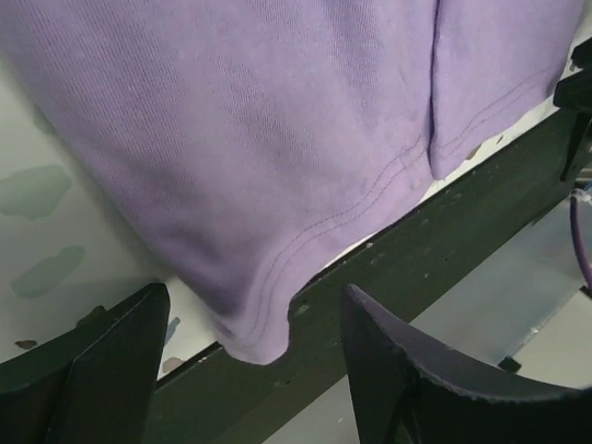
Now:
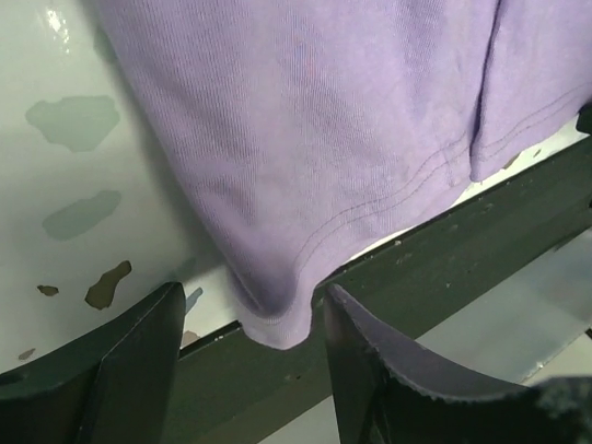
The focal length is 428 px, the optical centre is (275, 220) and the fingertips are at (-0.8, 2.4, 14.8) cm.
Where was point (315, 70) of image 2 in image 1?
[256, 109]
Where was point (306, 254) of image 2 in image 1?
[276, 273]
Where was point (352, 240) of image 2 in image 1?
[321, 252]
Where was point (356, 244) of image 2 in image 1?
[325, 255]
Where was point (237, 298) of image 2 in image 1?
[213, 324]
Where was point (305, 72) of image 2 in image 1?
[247, 113]
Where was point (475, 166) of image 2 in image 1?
[435, 166]
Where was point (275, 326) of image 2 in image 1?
[253, 344]
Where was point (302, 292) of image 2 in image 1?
[276, 309]
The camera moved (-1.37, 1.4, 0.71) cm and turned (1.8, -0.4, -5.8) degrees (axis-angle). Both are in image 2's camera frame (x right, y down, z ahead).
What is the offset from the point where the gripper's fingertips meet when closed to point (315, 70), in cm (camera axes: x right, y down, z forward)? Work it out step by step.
Same point in image 1: (256, 109)
Lens distortion: small
Without the rotation = (256, 109) rotated by (-1.8, 0.4, 5.8) degrees = (270, 122)
Disparity in y = 122 - 70 = 52 px
Pixels from centre = 122 - 220 = -98 px
Depth = (focal length * move down - pixels from centre * move ahead) / disparity = (428 * 1.4 - (-98) * 0.71) / 52 = (599.2 - (-69.58)) / 52 = 668.78 / 52 = 12.9 cm
Right of the camera = (x - centre x) * depth / focal length = (315 - 275) * 12.9 / 428 = 1.2 cm
Down from the camera = (y - centre y) * depth / focal length = (70 - 220) * 12.9 / 428 = -4.5 cm
From the fingertips = (right, down, depth) - fingertips = (1.2, -4.5, 12.9) - (-0.8, 2.4, 14.8) = (2.0, -6.9, -1.9) cm
Between the fingers? no
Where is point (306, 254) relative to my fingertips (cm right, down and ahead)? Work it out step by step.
Same point in image 1: (276, 273)
Lens distortion: small
Without the rotation = (276, 273) rotated by (-1.8, 0.4, 5.8) degrees = (273, 287)
Disparity in x = 273 - 306 = -33 px
Pixels from centre = 273 - 275 = -2 px
Depth = (focal length * move right - pixels from centre * move ahead) / disparity = (428 * (-1.37) - (-2) * 0.71) / (-33) = (-586.36 - (-1.42)) / (-33) = -584.94 / (-33) = 17.7 cm
Right of the camera = (x - centre x) * depth / focal length = (306 - 275) * 17.7 / 428 = 1.3 cm
Down from the camera = (y - centre y) * depth / focal length = (254 - 220) * 17.7 / 428 = 1.4 cm
From the fingertips = (right, down, depth) - fingertips = (1.3, 1.4, 17.7) - (-0.8, 2.4, 14.8) = (2.1, -1.0, 2.9) cm
Between the fingers? no
